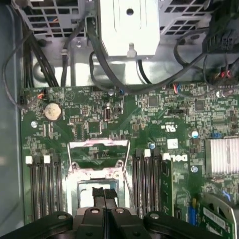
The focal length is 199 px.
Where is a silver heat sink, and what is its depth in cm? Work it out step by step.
Pixel: (226, 156)
Edges: (225, 139), (226, 173)
Apparent span = √((226 - 225)² + (173 - 139)²) = 34 px
True span ≈ 4.3 cm
Depth = focal length × true span / apparent span = 199 × 4.3 / 34 = 25.2 cm
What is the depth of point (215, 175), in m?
0.245
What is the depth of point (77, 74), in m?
0.258
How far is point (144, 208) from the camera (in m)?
0.243
